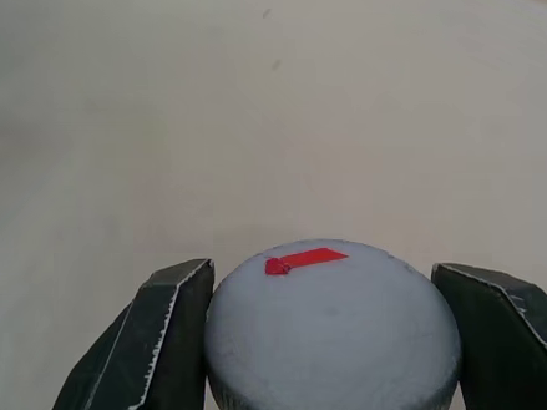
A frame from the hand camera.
Which has the lower depth value, the spot at (348, 273) or the spot at (521, 347)? Reply in plain English.
=> The spot at (521, 347) is closer to the camera.
Where along the depth axis is the spot at (34, 300), counting from the camera? Answer in mm. Reply in plain English.
=> It's roughly 113 mm from the lens.
Guess how far the spot at (536, 357) is from the lens. Answer in mm. Reply in plain English.
=> The depth is 62 mm.
Depth to the spot at (256, 403), please. Answer in mm. Reply in plain English.
=> I'd say 70 mm.
How far away from the viewer does the spot at (116, 400) sit? Answer in mm. Reply in plain English.
=> Close to 58 mm.
What is the distance between the camera and the spot at (111, 344)? Answer in mm. Reply in plain English.
=> I'd say 65 mm.
